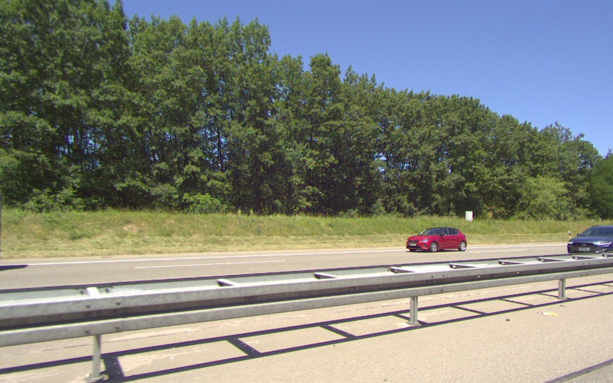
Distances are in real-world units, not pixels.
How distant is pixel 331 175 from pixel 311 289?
42.7 meters

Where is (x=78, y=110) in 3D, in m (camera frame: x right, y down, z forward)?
(-19.94, -6.81, 34.21)

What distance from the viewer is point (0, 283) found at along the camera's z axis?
8697mm

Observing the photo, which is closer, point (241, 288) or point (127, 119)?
point (241, 288)

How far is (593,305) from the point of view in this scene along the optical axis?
6.94 m

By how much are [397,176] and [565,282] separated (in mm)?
41880

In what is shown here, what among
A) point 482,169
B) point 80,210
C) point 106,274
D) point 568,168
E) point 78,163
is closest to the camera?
point 106,274

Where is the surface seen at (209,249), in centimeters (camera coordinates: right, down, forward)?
(-553, 315, 2214)

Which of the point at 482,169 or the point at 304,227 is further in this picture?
the point at 482,169

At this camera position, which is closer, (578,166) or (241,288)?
(241,288)

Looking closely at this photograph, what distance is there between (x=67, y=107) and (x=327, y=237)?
23.9 m

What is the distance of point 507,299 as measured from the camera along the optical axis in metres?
7.15

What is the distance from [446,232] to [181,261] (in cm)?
1580

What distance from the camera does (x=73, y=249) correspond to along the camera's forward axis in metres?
19.3

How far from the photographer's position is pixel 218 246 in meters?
23.1

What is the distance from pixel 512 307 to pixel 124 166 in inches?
1317

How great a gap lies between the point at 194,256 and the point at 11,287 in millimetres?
9128

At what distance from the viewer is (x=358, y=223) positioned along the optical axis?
32475 millimetres

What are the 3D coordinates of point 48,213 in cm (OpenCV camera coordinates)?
(-871, 72, 1302)

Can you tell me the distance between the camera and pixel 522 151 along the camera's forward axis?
67883 millimetres

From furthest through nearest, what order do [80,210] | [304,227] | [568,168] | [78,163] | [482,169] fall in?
[568,168] → [482,169] → [78,163] → [304,227] → [80,210]

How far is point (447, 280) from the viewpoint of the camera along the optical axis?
5415mm

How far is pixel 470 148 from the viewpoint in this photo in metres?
60.4
